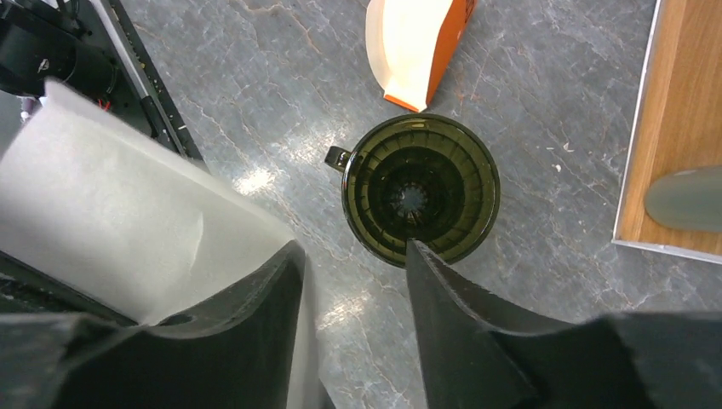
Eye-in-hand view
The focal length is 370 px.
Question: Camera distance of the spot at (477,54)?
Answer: 0.41 m

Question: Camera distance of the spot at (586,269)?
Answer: 0.40 m

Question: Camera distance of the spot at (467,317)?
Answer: 0.07 m

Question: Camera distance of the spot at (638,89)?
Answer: 0.40 m

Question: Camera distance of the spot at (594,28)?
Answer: 0.40 m

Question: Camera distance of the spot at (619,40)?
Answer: 0.40 m

